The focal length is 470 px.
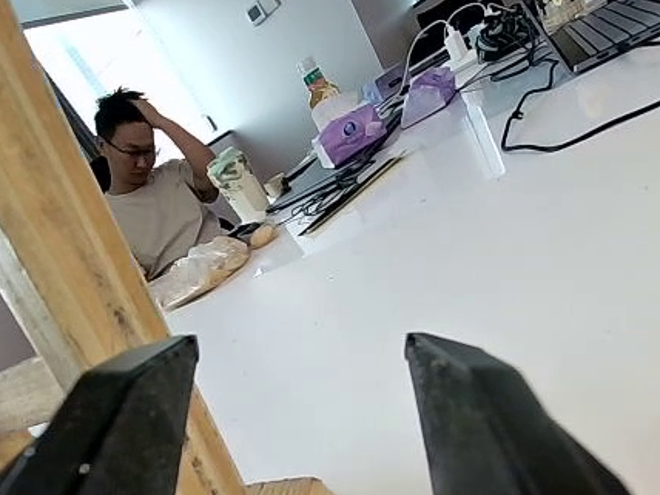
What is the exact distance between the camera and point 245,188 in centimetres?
96.9

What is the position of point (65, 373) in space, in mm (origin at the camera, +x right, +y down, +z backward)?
(-80, 38, -135)

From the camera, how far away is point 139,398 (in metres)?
0.072

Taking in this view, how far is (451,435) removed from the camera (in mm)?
76

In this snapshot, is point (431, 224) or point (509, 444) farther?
point (431, 224)

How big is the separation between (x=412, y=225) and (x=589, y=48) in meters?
0.375

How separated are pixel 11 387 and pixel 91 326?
67mm

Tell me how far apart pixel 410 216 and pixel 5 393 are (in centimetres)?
40.4

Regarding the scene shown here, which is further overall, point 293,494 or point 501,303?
point 501,303

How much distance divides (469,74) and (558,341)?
0.929 m

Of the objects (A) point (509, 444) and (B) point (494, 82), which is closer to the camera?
(A) point (509, 444)

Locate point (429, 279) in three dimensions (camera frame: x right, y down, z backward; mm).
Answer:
(75, 25, -358)

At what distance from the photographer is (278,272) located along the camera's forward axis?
1.957ft

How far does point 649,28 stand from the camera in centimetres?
58.6

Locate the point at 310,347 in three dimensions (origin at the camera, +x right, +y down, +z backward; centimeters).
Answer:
(-1.5, 7.9, -36.3)

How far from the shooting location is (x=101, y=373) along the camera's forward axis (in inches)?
2.90

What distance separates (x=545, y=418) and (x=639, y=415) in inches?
5.59

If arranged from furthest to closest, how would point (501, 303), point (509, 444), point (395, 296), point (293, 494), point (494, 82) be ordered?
1. point (494, 82)
2. point (395, 296)
3. point (501, 303)
4. point (293, 494)
5. point (509, 444)

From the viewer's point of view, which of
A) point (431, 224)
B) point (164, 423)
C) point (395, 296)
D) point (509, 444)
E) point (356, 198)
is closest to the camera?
point (509, 444)

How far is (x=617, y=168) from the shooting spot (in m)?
0.355

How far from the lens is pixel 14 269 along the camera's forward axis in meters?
0.125

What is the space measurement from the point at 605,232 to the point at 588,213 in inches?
1.24

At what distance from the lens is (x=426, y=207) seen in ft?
1.663
